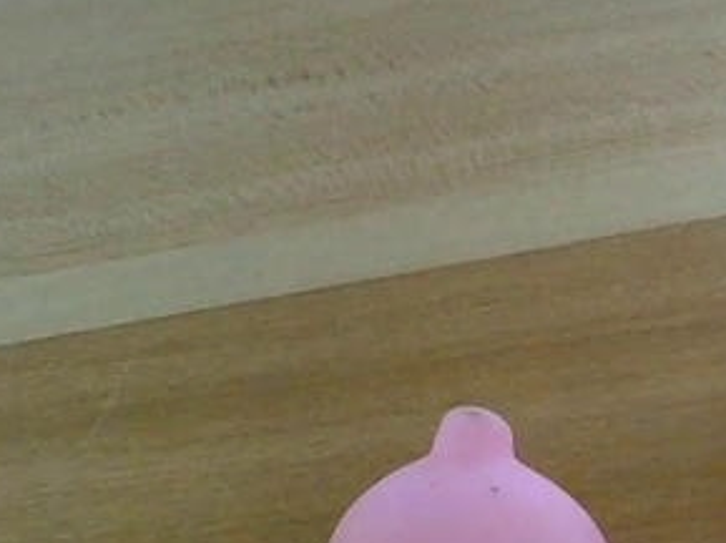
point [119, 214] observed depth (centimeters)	13
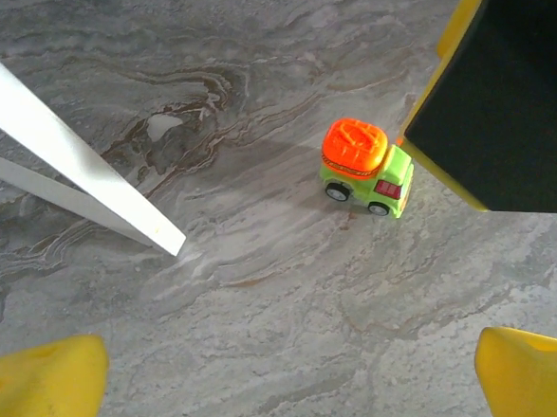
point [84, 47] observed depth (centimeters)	26
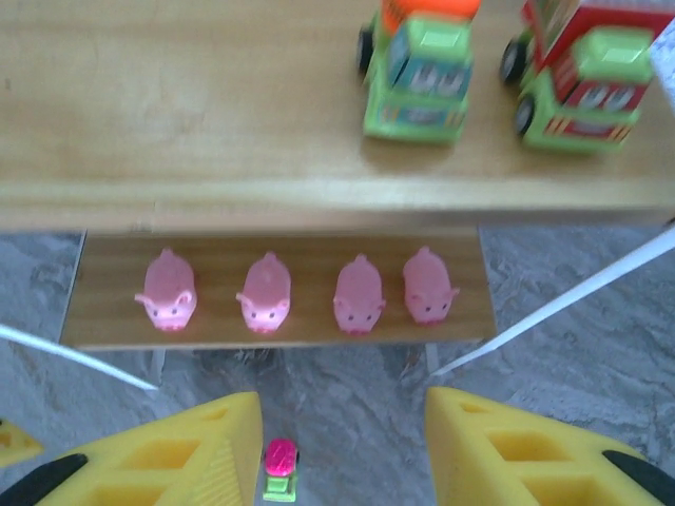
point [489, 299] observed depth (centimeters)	29
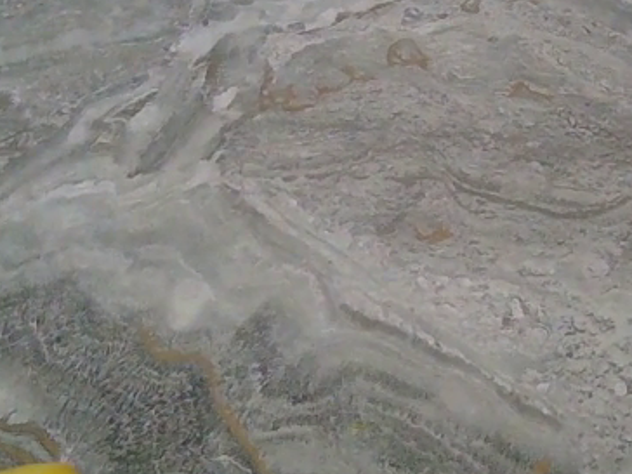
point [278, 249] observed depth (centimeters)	19
